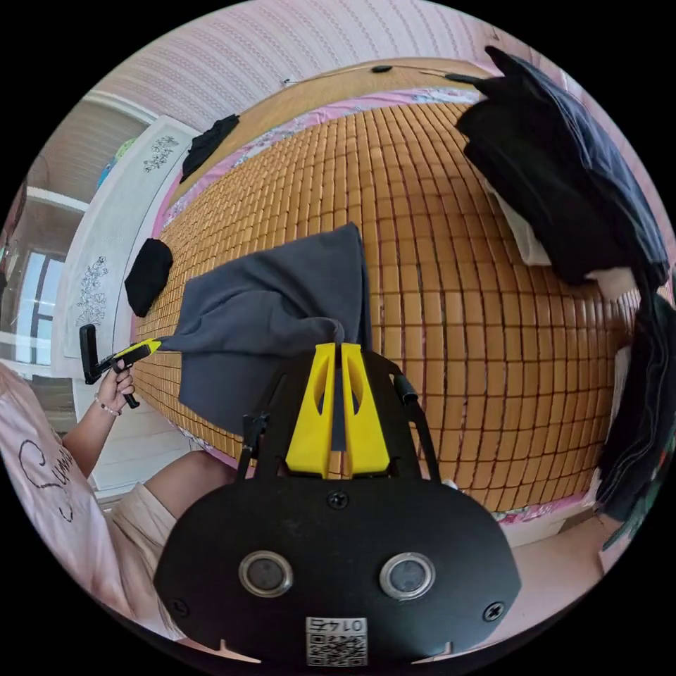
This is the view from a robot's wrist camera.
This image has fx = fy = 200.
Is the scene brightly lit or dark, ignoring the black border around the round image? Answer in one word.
Bright

Give me the depth of the surface at <286, 490>. Tell me briefly.
I'd estimate 1.8 inches.

Range to the surface at <453, 201>? Tell me briefly.
7.6 inches from the camera.

Is the mat at <451, 282> less than 10 inches from the camera? (yes/no)
Yes

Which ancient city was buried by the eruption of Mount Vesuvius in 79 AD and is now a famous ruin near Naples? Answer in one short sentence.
The city was Pompeii.

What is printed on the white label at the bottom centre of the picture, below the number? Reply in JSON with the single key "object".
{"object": "QR code"}

How much distance lies between the surface at <491, 439> and the mat at <451, 282>, point to point? Tell me briefly.
Best guess: 6.9 inches.

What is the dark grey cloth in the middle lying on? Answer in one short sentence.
The dark grey cloth is lying on a brown tiled mat.

